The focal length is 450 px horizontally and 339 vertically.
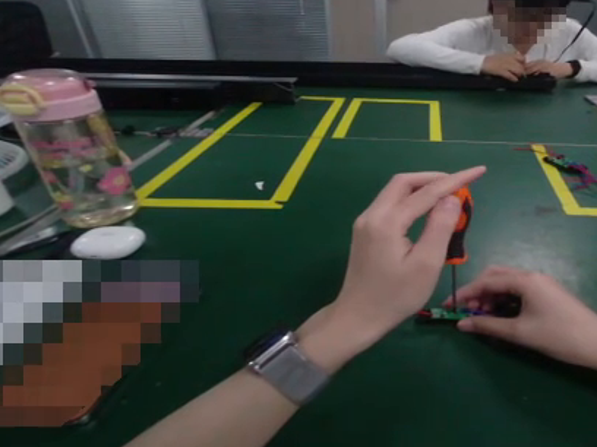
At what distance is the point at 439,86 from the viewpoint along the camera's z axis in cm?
118.2

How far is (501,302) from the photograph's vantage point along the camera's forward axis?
0.381 meters

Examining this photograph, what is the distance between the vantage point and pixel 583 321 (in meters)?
0.299

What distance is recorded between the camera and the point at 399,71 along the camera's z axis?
1.309 meters

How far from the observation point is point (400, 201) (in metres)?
0.280

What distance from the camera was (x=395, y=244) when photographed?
0.894ft

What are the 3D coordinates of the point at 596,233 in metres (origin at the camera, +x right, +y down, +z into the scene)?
(0.349, 0.026, 0.482)

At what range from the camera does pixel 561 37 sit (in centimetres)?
99.9

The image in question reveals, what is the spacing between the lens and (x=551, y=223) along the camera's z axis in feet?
1.634

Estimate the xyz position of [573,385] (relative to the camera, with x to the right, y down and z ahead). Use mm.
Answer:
(192, 152, 316)

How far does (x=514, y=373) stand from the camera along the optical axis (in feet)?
1.101

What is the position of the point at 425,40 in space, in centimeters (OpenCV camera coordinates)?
(32.6, -64.9, 108.0)

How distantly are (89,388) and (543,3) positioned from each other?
125.3cm
